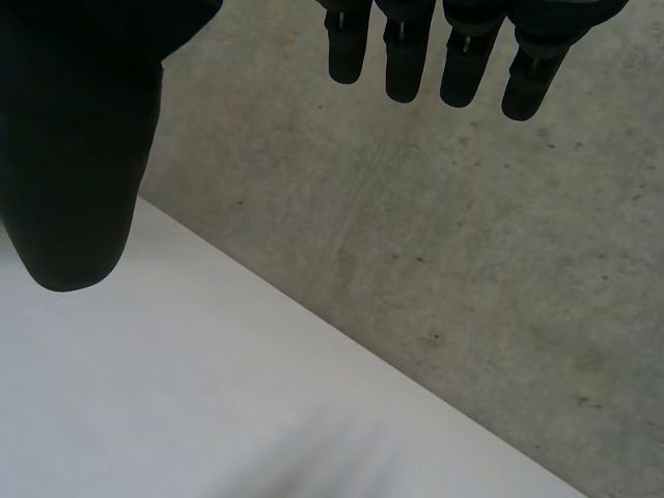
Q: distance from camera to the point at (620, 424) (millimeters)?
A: 518 mm
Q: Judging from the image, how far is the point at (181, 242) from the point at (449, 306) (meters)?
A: 0.475 m
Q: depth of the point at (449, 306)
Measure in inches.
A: 24.0 in
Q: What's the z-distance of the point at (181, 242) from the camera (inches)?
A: 29.1 in
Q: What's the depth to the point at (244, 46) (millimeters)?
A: 770 mm
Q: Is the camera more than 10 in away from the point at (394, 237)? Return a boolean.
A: true
